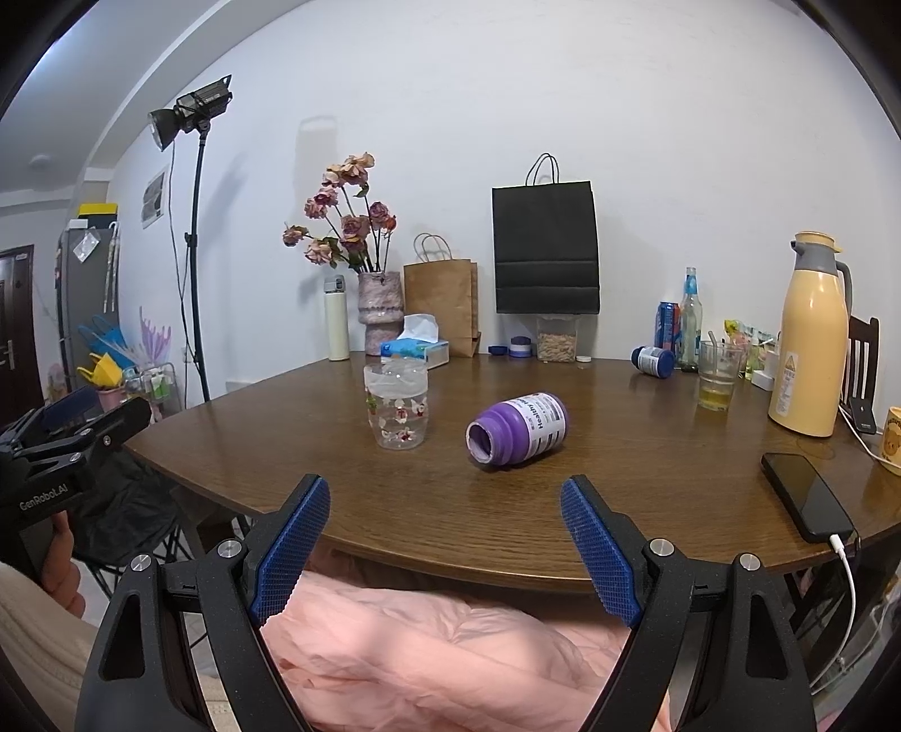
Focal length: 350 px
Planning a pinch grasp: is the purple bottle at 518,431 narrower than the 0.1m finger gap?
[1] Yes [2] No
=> 1
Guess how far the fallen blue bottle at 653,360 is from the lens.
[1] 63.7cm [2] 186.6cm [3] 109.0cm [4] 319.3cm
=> 1
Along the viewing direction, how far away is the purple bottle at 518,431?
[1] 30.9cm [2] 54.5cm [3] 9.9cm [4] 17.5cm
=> 1
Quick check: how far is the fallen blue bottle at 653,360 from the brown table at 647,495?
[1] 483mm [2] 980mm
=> 1
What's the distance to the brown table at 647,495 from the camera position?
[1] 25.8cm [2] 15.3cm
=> 1
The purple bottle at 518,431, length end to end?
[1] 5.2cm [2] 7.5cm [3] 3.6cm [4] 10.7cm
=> 4
